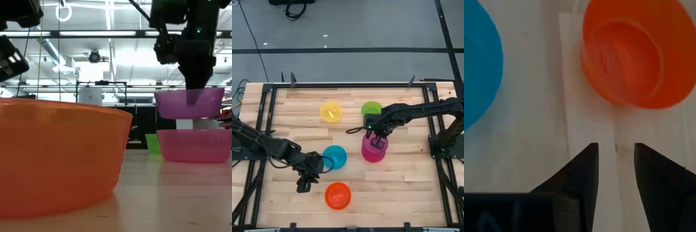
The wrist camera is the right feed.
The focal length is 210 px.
Query: how far ahead of the gripper tips is the orange bowl at (640, 52) along its axis
[metres] Reply in plain English.
Result: 0.141 metres.
Query: Does the extended centerline of the gripper come within 0.03 metres of the orange bowl at (640, 52)? Answer yes or no.
Result: No.
